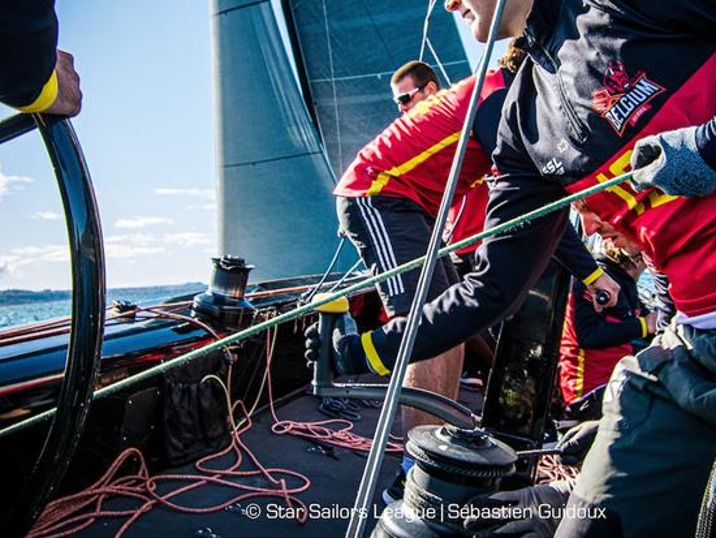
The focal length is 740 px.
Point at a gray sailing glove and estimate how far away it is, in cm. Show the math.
Pixel: (517, 516)
Edges: (466, 529), (569, 496)
Apparent size = sqrt((569 - 466)^2 + (529 - 496)^2) = 108 px
True size: about 16.0 cm
Distance from the camera = focal length * true size / apparent size = 740 * 16.0 / 108 = 109.6 cm
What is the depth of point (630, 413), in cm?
110.3
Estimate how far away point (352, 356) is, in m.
1.362
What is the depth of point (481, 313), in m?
1.340
